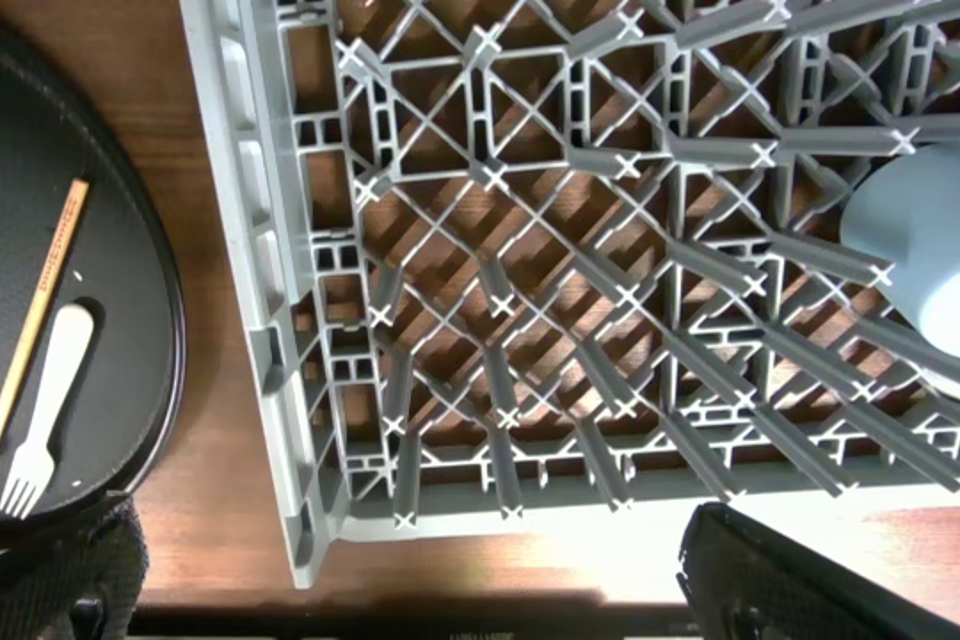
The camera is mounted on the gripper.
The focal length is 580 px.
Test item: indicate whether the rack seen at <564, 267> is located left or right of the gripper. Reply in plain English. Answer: Aligning the TCP with the rack seen at <564, 267> requires a shift to the right.
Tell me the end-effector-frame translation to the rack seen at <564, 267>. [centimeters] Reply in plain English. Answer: Using the gripper's own axes, the move from the fingertips to the rack seen at <564, 267> is 8.4 cm right, 3.9 cm down and 24.2 cm forward.
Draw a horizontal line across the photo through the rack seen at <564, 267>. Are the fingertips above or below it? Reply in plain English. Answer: The fingertips appear below the rack seen at <564, 267> in the photo.
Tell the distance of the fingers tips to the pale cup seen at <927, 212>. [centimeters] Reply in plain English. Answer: The pale cup seen at <927, 212> sits 28.4 cm from the gripper's fingertips.
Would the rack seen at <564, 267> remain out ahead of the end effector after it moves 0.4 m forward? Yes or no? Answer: no
